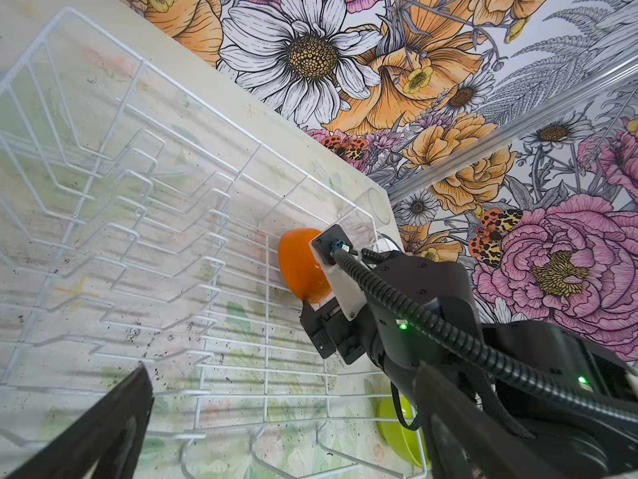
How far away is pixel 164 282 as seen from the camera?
0.282 m

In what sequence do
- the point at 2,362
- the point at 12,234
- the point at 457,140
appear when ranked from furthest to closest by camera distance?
the point at 457,140, the point at 12,234, the point at 2,362

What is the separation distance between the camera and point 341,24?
1.627 ft

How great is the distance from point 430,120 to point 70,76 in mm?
765

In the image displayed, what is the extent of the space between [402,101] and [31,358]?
0.765 m

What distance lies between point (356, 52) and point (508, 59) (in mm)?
350

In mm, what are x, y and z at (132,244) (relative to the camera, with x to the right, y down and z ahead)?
(-201, 5, 264)

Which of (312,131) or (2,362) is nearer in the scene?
(2,362)

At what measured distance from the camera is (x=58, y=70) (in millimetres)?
268

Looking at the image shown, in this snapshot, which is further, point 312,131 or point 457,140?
point 457,140

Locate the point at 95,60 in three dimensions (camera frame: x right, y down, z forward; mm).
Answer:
(-291, -218, 307)

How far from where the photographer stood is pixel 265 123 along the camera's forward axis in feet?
1.813

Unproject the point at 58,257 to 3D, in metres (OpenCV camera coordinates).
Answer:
(-0.239, 0.016, 0.217)

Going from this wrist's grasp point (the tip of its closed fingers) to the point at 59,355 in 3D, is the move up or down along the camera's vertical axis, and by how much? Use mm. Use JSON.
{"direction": "down", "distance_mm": 43}

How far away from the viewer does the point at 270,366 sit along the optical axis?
353 mm

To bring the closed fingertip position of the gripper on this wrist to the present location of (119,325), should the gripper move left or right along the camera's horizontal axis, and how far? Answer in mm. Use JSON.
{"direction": "left", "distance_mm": 179}

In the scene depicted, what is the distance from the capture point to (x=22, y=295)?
192 mm

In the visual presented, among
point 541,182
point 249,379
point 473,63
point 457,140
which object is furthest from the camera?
point 457,140

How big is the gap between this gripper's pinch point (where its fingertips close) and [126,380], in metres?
0.050

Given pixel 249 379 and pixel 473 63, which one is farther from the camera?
pixel 473 63

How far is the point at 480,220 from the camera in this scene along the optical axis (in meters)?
0.836

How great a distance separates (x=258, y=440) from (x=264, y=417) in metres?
0.022

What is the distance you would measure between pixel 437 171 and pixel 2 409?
1020 millimetres

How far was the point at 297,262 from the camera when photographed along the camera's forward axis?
1.267 feet

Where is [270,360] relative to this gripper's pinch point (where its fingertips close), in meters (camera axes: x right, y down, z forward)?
(-0.053, 0.102, 0.261)

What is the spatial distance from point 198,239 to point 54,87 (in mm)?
224

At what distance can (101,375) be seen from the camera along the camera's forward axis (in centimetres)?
21.5
